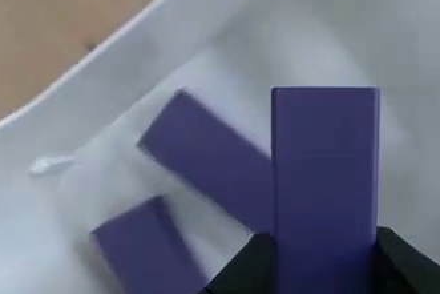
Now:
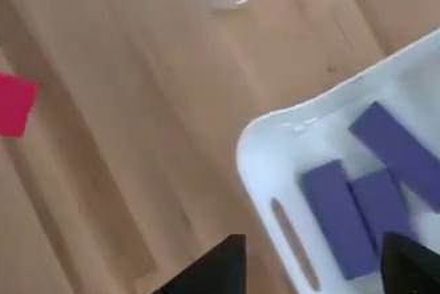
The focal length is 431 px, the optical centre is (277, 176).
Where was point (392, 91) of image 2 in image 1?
[203, 67]
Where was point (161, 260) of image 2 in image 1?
out of view
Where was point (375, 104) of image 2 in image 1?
[180, 95]
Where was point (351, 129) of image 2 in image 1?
[141, 145]
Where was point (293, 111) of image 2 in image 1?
out of view
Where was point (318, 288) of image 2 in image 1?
out of view
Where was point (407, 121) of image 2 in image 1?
[239, 115]
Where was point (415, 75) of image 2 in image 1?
[236, 32]
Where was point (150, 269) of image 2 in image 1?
out of view
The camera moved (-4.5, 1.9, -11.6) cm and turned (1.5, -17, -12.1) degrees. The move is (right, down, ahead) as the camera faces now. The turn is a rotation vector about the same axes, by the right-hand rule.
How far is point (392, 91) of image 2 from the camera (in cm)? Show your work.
In image 1: (203, 67)
Lens distortion: small
Without the rotation = (203, 67) rotated by (-1.5, 17, 12.1) degrees = (354, 79)
Parallax in x = 354 - 392 = -38 px
Pixels from centre = 354 - 277 = 77 px
Depth = (focal length · move right - pixels from centre · move ahead) / parallax = (431 · (-4.5) - 77 · (-11.6)) / (-38) = (-1939.5 - (-893.2)) / (-38) = -1046.3 / (-38) = 27.5 cm
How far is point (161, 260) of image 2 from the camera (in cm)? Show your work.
In image 1: out of view, so can't triangulate
Estimated depth ≈ 33.3 cm
